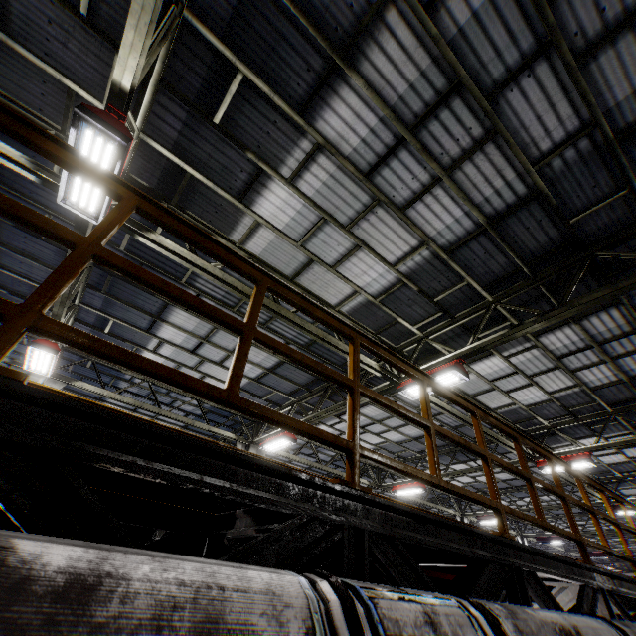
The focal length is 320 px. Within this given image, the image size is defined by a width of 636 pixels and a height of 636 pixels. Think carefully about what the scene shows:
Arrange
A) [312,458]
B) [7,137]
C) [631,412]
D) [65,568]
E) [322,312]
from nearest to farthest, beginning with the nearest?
1. [65,568]
2. [322,312]
3. [7,137]
4. [631,412]
5. [312,458]

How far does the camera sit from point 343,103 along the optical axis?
4.73m

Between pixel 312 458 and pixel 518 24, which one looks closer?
pixel 518 24

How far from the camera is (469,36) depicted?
13.3 ft

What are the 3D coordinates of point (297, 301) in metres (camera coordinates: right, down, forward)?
(-0.17, -0.13, 2.59)

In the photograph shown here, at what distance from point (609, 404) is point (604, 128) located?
9.73 meters

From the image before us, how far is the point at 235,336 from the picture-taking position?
30.4ft

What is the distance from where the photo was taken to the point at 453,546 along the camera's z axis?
2.43m

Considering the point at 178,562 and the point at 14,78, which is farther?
the point at 14,78

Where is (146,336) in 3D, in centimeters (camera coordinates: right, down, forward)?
(-527, 57, 977)

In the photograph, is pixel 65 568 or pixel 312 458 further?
pixel 312 458

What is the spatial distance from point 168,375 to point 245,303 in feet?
22.1

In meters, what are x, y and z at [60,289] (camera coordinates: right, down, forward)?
(-1.22, -0.13, 1.51)

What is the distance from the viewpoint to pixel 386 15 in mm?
3977

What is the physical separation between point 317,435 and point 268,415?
38 centimetres

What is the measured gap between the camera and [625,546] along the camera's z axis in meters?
5.01

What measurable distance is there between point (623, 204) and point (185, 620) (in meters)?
7.82

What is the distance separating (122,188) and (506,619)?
11.0 ft

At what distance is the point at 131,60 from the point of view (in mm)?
3578

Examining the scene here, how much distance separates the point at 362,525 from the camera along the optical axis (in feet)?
6.49

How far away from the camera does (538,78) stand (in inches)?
170

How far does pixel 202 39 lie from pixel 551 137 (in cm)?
524

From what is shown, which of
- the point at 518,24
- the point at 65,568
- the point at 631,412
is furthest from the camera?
the point at 631,412
